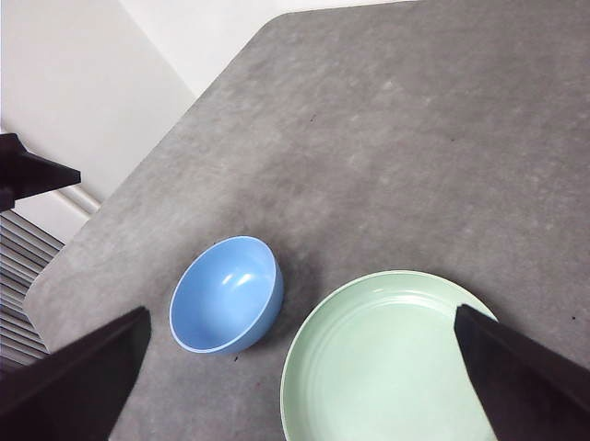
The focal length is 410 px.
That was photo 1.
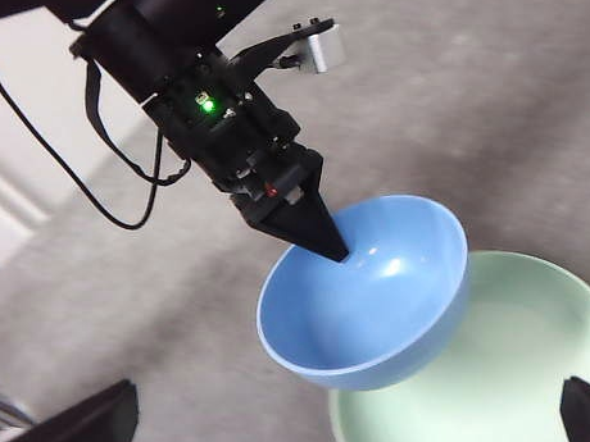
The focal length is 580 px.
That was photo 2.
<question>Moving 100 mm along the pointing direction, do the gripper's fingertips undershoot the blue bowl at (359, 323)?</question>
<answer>Yes.</answer>
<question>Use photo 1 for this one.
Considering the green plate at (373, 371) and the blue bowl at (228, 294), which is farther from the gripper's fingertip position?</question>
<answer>The blue bowl.</answer>
